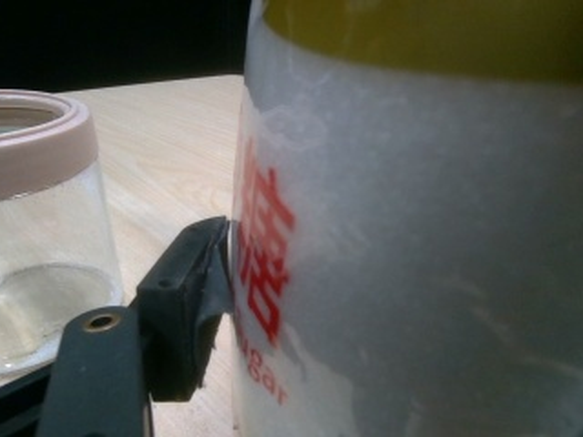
**Question:** i need the depth for pixel [2, 246]
Give it in inches. Use a full sentence.
**Answer:** The estimated depth of pixel [2, 246] from the camera is 5.2 inches.

**Question:** Depth to pixel [53, 210], please. Give it in inches. Use a full sentence.
**Answer:** Pixel [53, 210] has a depth from the camera of 5.5 inches.

**Question:** Between pixel [146, 304] and pixel [159, 243], which is further from where the shot was taken? Use a full sentence.
**Answer:** Between pixel [146, 304] and pixel [159, 243], the one that lies farther from the camera is pixel [159, 243].

**Question:** How far back from the lens is pixel [113, 221] (inches)? Use a full sentence.
**Answer:** In camera coordinates, pixel [113, 221] has a depth of 10.4 inches.

**Question:** Check if pixel [22, 221] is closer to camera than pixel [77, 397].
**Answer:** no

**Question:** Next, the distance between pixel [2, 246] and pixel [77, 397]. Give it in inches. Use a full sentence.
**Answer:** Pixel [2, 246] and pixel [77, 397] sit about 4.2 inches from each other.

